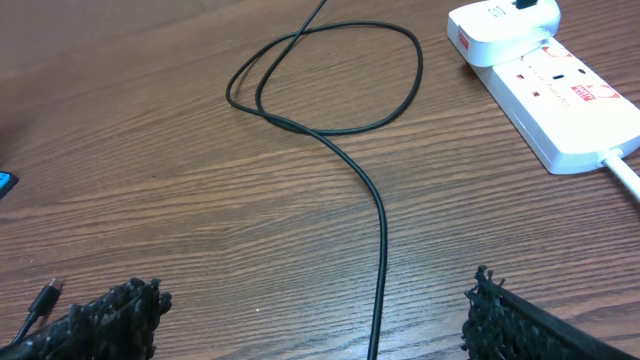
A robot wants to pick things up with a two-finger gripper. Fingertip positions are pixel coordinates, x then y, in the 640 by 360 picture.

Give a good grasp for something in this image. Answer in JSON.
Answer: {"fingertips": [[21, 354], [69, 271]]}

